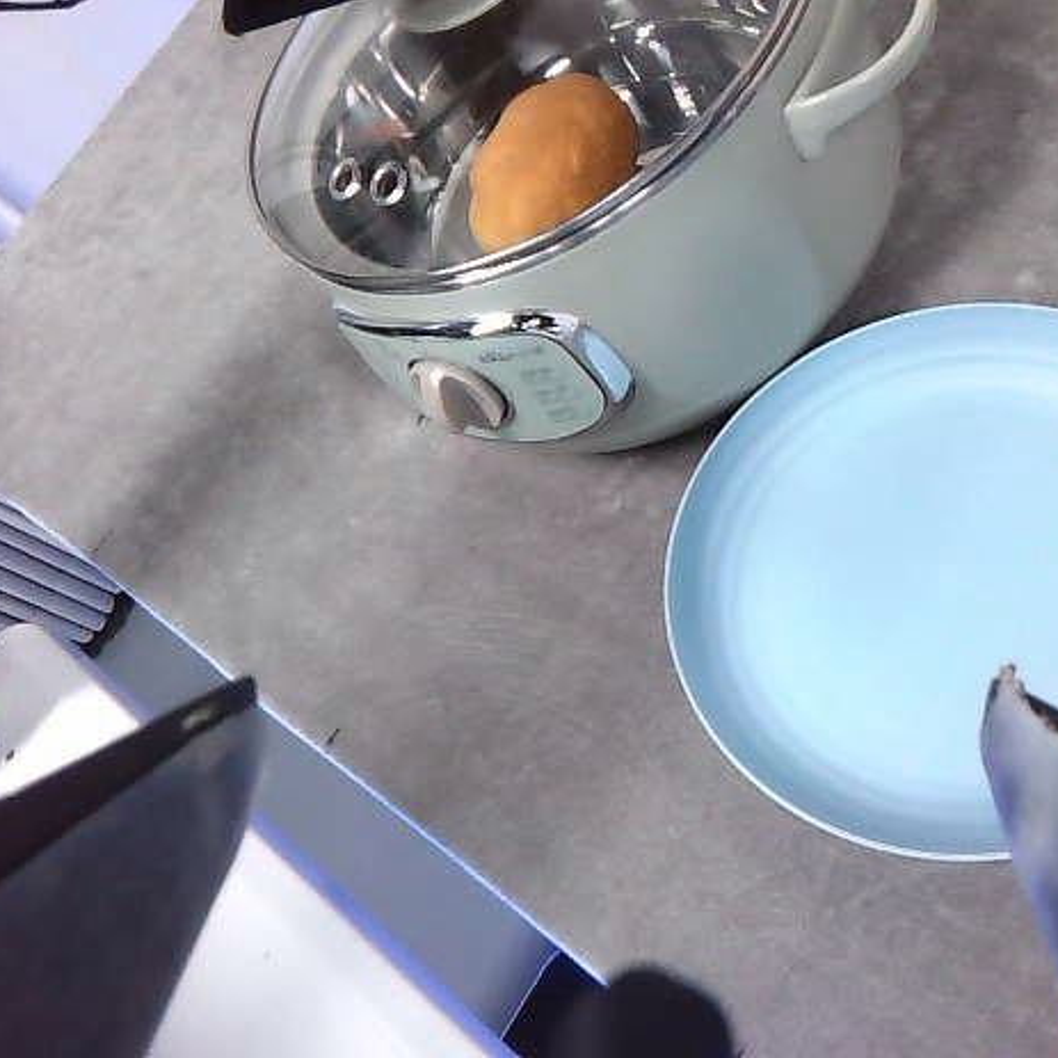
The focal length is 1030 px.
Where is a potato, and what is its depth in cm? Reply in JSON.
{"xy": [549, 156], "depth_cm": 40.3}
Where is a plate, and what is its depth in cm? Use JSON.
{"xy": [976, 570], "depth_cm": 36.2}
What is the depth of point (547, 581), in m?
0.440
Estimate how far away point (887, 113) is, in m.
0.389
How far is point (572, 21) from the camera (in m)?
0.471
